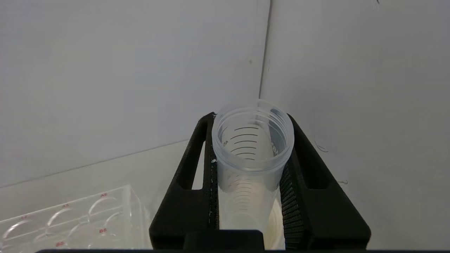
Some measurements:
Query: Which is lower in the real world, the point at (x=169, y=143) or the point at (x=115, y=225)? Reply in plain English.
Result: The point at (x=169, y=143) is lower.
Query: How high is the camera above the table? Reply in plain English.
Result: It's 0.282 m up.
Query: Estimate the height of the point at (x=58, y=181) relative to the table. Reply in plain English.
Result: Its height is 0.000 m.
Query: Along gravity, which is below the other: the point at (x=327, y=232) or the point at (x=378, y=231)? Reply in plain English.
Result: It's the point at (x=378, y=231).
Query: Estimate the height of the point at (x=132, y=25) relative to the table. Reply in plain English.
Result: Its height is 0.190 m.
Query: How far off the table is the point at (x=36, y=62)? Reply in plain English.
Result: Its height is 0.170 m.
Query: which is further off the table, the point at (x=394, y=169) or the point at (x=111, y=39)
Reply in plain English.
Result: The point at (x=111, y=39) is higher.
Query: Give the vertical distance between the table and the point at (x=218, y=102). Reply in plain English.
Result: Its height is 0.064 m.
